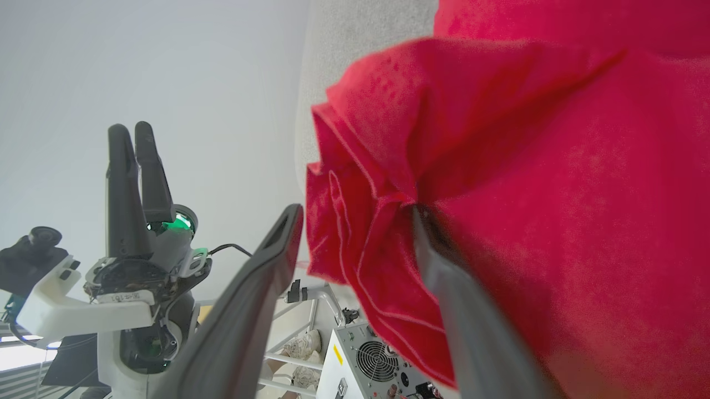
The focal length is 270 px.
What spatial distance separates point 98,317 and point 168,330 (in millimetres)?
54

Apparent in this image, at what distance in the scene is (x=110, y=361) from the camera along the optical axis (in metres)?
0.20

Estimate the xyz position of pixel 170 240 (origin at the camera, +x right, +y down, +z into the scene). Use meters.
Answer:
(-0.141, 0.034, 0.205)

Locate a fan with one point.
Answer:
(377, 360)

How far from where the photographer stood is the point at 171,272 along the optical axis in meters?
0.18

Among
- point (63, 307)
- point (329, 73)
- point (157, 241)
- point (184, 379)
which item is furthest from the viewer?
point (329, 73)

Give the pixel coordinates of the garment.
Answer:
(527, 167)

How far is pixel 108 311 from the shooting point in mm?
155

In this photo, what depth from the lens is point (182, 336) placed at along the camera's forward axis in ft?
0.68

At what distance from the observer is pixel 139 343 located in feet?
0.63

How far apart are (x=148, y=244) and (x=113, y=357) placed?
10.5 centimetres

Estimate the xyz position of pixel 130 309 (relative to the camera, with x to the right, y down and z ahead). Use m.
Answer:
(-0.136, 0.070, 0.159)

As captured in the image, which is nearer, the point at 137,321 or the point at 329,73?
the point at 137,321

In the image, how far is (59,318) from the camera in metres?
0.15

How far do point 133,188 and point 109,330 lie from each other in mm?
88

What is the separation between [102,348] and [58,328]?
0.07 m

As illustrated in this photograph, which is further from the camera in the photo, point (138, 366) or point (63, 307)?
point (138, 366)

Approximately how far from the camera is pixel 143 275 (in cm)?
17.0

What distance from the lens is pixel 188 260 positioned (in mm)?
208
